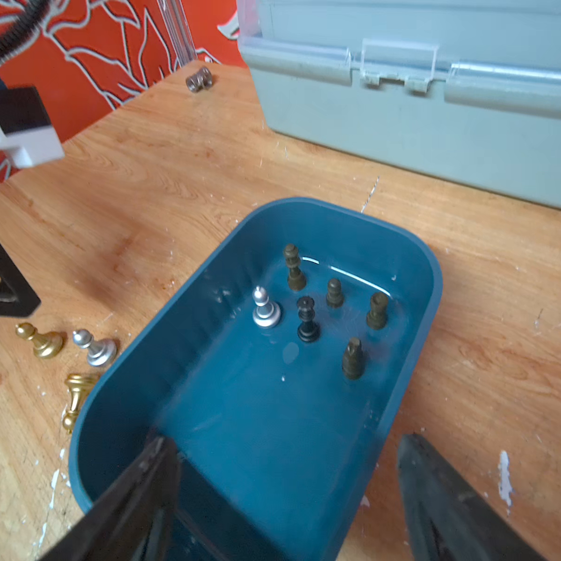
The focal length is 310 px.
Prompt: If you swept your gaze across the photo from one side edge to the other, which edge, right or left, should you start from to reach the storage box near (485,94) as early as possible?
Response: Right

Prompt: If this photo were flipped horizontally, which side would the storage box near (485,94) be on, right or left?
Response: Left

